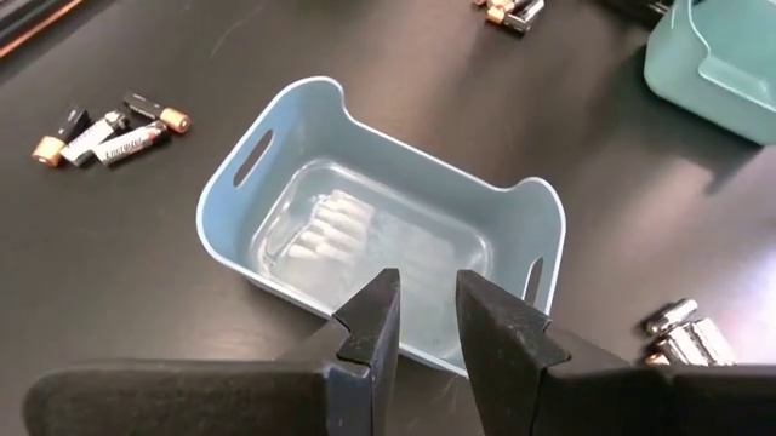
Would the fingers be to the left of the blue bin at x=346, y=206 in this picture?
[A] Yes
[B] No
[B]
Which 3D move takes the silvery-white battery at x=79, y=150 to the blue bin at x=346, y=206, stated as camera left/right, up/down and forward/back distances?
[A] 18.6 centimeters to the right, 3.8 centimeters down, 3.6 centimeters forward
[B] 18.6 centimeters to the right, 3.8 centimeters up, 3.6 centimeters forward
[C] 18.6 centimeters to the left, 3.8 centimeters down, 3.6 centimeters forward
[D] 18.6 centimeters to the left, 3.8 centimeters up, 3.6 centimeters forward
[A]
